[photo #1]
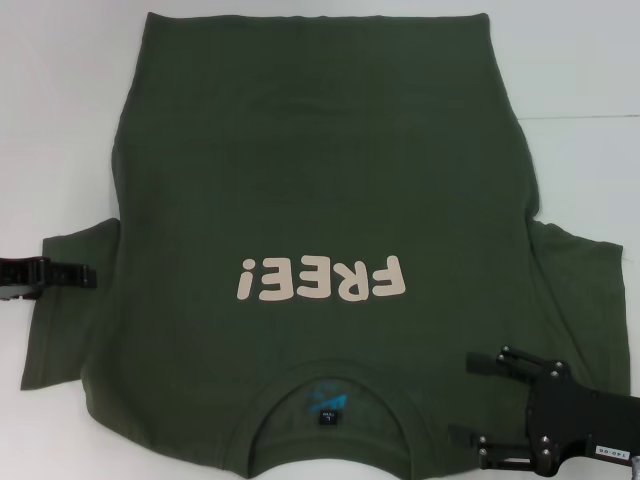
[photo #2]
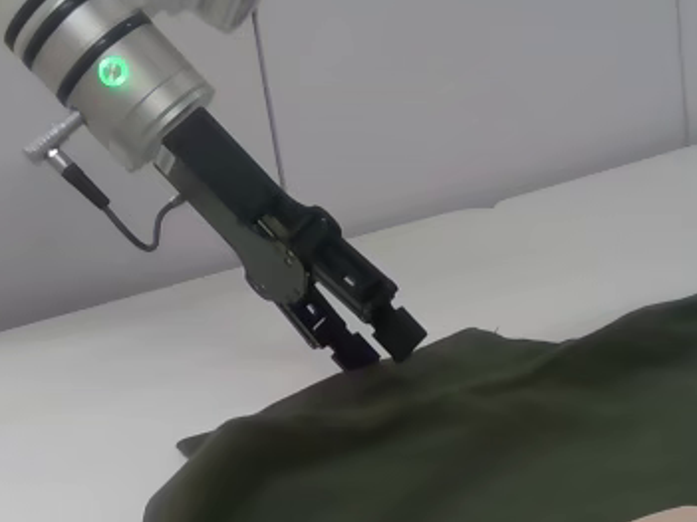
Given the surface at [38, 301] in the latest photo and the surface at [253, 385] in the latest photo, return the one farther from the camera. the surface at [38, 301] in the latest photo
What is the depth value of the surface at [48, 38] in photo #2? roughly 566 mm
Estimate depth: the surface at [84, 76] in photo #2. roughly 566 mm
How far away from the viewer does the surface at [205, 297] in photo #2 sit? roughly 838 mm
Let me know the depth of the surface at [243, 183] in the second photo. roughly 577 mm
